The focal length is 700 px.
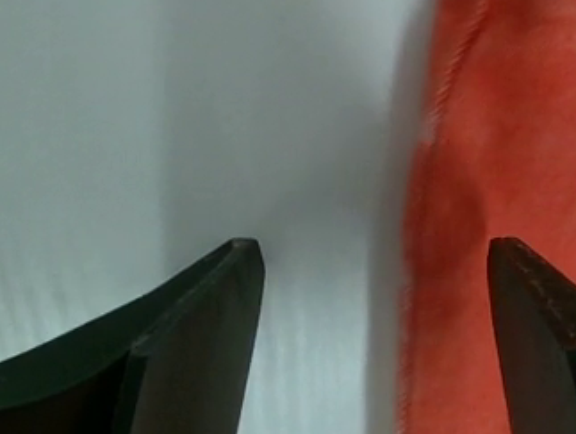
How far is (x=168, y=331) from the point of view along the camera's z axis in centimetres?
9.8

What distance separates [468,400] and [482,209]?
47mm

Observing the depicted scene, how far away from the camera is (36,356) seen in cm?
9.2

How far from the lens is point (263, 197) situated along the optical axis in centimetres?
15.0

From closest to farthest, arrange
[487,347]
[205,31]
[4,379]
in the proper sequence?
1. [4,379]
2. [205,31]
3. [487,347]

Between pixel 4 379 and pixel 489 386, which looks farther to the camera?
pixel 489 386

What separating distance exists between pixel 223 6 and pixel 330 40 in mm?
22

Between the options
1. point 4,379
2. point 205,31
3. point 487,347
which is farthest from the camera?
point 487,347

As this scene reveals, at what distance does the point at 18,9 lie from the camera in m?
0.13

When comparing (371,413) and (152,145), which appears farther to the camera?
(371,413)

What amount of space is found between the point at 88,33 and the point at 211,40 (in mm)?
23

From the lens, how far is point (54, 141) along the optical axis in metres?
0.14

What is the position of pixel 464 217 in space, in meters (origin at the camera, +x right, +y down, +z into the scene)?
(0.039, 0.000, 0.151)

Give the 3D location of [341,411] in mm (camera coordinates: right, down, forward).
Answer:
(13, 45, 166)

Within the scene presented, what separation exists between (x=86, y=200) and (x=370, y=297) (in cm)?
6.4

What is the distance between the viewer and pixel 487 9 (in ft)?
0.44

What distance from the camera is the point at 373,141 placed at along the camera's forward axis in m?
0.15

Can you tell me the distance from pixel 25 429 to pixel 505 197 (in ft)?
0.37

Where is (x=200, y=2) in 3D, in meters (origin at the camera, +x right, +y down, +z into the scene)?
(-0.017, -0.041, 0.136)

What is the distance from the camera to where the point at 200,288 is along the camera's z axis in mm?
115

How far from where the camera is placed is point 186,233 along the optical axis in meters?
0.15

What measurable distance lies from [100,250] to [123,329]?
0.180ft
